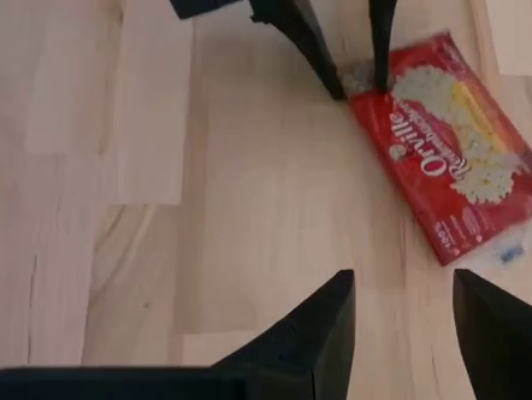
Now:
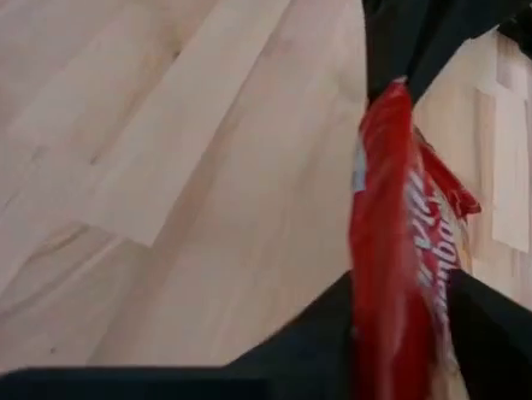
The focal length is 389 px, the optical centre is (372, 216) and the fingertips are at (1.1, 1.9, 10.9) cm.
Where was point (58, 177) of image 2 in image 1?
[82, 175]
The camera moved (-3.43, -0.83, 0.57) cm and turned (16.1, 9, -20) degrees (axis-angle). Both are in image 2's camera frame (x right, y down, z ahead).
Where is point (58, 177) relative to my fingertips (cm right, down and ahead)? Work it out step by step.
In image 1: (82, 175)
Lens distortion: small
With the camera's turn undone = (82, 175) rotated by (-16.1, -9, 20) degrees = (3, 165)
Disparity in x = 3 - 58 = -55 px
Pixels from centre = 3 - 372 = -369 px
Depth = (focal length * move right - pixels from centre * move ahead) / disparity = (389 * (-3.43) - (-369) * 0.57) / (-55) = (-1334.27 - (-210.33)) / (-55) = -1123.94 / (-55) = 20.4 cm
Right of the camera ~ -16.7 cm
Down from the camera ~ -2.1 cm
Offset = (right, down, depth) - fingertips = (-16.7, -2.1, 20.4) - (1.1, 1.9, 10.9) = (-17.8, -4.0, 9.5) cm
Between the fingers? no
